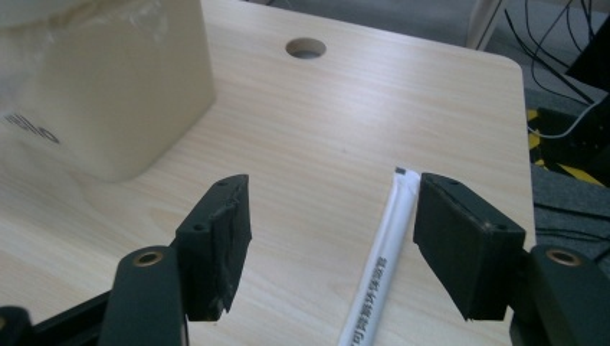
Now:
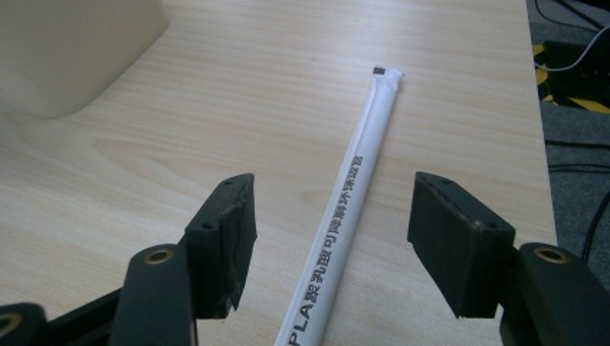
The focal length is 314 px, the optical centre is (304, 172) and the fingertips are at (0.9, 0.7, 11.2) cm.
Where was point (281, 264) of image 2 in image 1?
out of view
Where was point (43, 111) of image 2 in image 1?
[106, 174]
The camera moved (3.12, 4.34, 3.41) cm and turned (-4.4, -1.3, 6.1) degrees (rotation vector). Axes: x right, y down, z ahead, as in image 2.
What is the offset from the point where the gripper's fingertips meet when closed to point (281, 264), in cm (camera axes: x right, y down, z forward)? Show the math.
Same point in image 1: out of view, so can't triangulate
Depth ≈ 15.6 cm
Right of the camera = (x - centre x) × depth / focal length = (281 - 304) × 15.6 / 314 = -1.1 cm
Down from the camera = (y - centre y) × depth / focal length = (264 - 172) × 15.6 / 314 = 4.6 cm
From the fingertips = (right, down, depth) - fingertips = (-1.1, 4.6, 15.6) - (0.9, 0.7, 11.2) = (-2.0, 3.9, 4.4) cm
Would the fingertips close on that exact spot? no
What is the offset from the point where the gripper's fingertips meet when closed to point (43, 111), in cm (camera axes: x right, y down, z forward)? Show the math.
Same point in image 1: (106, 174)
Lens distortion: small
Corrected for the turn = (106, 174) rotated by (4.4, 1.3, -6.1) degrees = (116, 170)
Shift in x = 116 - 43 = 73 px
Pixels from centre = 116 - 304 = -188 px
Depth = (focal length × move right - pixels from centre × move ahead) / shift = (314 × 3.12 - (-188) × 3.41) / 73 = (979.68 - (-641.08)) / 73 = 1620.76 / 73 = 22.2 cm
Right of the camera ≈ -18.6 cm
Down from the camera ≈ -4.4 cm
From the fingertips = (right, down, depth) - fingertips = (-18.6, -4.4, 22.2) - (0.9, 0.7, 11.2) = (-19.5, -5.1, 11.0) cm
Would the fingertips close on that exact spot? no
